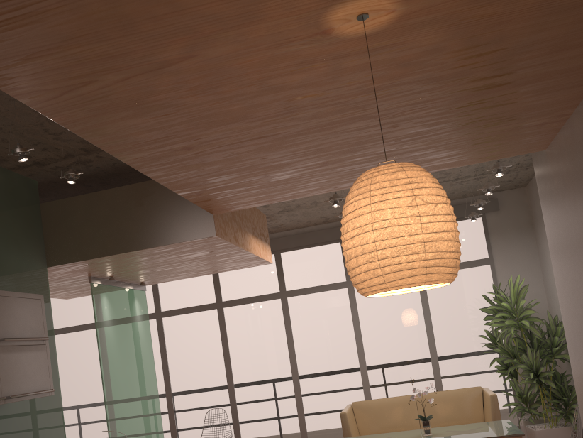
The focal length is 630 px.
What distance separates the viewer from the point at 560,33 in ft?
9.39

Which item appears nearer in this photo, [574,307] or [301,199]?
[574,307]

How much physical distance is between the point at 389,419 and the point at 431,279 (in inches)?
237

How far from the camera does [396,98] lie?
3.29 metres

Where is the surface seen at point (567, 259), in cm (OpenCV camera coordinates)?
(199, 30, 458)

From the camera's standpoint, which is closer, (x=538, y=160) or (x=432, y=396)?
(x=538, y=160)

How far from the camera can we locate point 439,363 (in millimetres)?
8832

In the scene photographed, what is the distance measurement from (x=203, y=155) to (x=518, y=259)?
6456mm

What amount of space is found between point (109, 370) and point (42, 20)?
470 cm

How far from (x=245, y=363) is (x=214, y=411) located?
0.89 metres

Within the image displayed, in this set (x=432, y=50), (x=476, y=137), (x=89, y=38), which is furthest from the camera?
(x=476, y=137)

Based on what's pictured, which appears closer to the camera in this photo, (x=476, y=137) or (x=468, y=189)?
(x=476, y=137)

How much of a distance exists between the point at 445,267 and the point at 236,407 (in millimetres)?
7774

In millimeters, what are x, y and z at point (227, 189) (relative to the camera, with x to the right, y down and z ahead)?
(-454, -207, 4468)

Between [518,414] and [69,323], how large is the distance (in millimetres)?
7018

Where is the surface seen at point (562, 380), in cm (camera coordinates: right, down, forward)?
(329, 196, 752)

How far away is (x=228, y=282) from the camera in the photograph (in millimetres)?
9628

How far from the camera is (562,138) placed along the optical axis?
4.28m

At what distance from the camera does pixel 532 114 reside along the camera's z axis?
154 inches

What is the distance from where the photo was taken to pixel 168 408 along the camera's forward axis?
945cm

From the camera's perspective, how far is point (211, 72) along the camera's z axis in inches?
106

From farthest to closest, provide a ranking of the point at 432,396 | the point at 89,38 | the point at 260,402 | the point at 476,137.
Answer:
the point at 260,402 → the point at 432,396 → the point at 476,137 → the point at 89,38

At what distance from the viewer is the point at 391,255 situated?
2064 millimetres
